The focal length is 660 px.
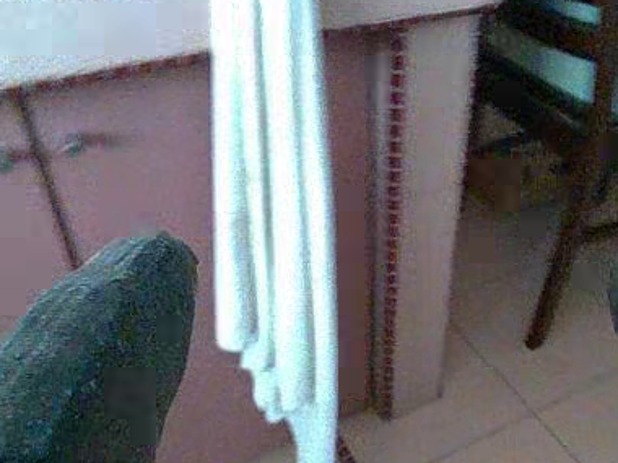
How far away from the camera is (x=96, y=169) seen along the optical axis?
0.625 m

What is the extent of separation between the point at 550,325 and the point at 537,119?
0.360m

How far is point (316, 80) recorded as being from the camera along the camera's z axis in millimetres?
543

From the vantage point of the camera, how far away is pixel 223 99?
0.555 meters

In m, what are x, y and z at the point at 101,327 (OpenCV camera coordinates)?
(-0.022, 0.010, 0.073)

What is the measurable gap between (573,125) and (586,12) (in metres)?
0.152

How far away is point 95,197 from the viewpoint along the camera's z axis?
64.1 cm

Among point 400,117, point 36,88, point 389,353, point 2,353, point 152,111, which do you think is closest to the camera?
point 2,353

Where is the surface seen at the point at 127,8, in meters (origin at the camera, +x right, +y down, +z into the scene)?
(-0.136, -0.168, 0.509)

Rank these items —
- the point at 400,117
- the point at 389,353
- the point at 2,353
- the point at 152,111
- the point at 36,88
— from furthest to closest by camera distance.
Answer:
the point at 389,353 → the point at 400,117 → the point at 152,111 → the point at 36,88 → the point at 2,353

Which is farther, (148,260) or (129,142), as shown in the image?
(129,142)

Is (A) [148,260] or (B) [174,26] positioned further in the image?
(B) [174,26]

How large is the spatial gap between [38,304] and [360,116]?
2.182 ft

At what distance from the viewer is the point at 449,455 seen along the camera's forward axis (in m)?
0.951

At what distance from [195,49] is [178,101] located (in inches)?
3.19

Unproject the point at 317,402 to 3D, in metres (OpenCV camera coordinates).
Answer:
(0.012, 0.194, 0.749)

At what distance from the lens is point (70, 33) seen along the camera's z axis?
50.6 centimetres

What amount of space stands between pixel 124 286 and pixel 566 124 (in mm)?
882

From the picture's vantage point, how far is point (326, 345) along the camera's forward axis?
0.696m

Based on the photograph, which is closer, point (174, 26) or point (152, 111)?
point (174, 26)

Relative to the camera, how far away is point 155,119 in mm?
617

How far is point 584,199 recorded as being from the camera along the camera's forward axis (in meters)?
0.891

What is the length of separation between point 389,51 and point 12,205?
0.382m
